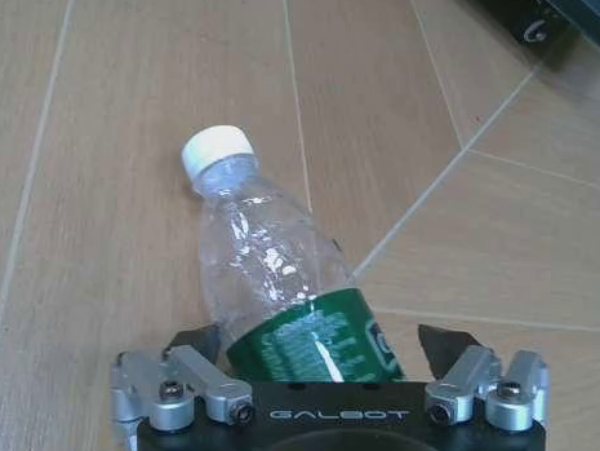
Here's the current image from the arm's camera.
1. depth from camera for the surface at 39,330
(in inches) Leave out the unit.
7.1
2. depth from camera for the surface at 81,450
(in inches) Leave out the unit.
6.7
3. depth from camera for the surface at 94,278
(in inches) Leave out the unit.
7.8
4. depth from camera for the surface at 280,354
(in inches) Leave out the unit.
6.5
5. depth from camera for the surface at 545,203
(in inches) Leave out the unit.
14.2
